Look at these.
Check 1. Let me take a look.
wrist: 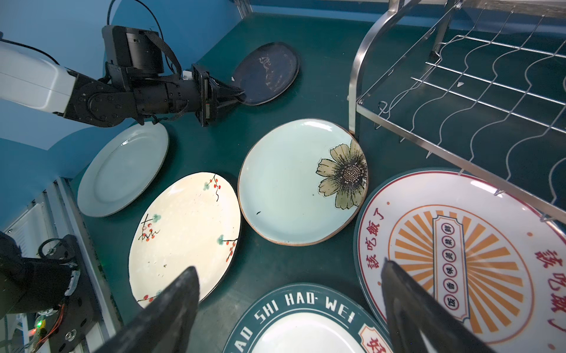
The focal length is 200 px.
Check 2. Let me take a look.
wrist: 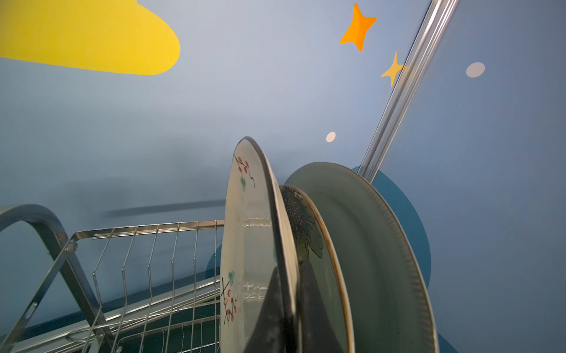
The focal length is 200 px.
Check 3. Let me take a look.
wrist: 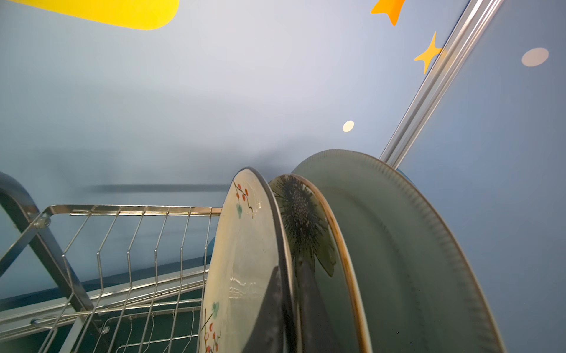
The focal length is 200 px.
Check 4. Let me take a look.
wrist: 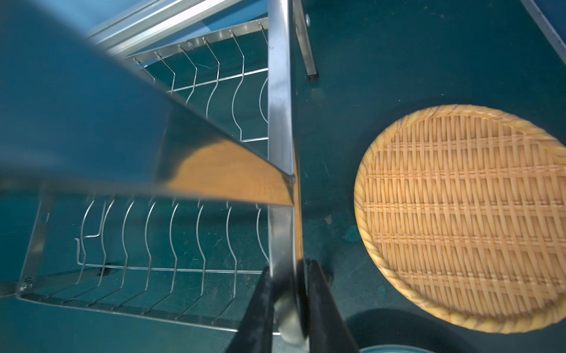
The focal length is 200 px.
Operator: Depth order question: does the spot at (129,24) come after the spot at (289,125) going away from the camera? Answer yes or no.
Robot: Yes
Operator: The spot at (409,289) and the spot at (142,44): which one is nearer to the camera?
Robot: The spot at (409,289)
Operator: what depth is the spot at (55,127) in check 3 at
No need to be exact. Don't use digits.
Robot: Two hundred twenty-five millimetres
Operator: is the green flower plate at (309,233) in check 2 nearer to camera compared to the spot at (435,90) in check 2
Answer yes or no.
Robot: Yes
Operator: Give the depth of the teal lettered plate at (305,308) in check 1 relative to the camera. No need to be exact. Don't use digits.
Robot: Two hundred twenty-six millimetres
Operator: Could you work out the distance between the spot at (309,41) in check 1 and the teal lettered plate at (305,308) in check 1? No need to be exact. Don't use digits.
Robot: Five hundred twenty-five millimetres
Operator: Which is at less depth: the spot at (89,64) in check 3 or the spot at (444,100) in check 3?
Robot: The spot at (89,64) in check 3
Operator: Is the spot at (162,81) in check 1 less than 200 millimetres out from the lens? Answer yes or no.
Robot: No
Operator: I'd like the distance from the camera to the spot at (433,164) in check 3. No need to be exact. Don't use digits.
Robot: Four hundred twenty-four millimetres
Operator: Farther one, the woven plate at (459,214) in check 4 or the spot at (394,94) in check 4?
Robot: The spot at (394,94) in check 4
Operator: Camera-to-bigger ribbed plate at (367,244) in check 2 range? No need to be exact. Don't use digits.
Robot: One hundred forty-one millimetres
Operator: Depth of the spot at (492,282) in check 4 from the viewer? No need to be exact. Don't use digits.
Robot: One hundred sixty-two millimetres
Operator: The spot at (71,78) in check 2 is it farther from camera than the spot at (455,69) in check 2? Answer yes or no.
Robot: No
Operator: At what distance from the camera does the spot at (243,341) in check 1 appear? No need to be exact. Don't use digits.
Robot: Two hundred twenty-five millimetres
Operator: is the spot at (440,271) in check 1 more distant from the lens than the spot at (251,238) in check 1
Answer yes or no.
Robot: No
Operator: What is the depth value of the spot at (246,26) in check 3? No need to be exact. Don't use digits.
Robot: Two hundred thirty-five millimetres
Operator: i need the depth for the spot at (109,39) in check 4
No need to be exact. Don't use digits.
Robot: Two hundred sixty-five millimetres
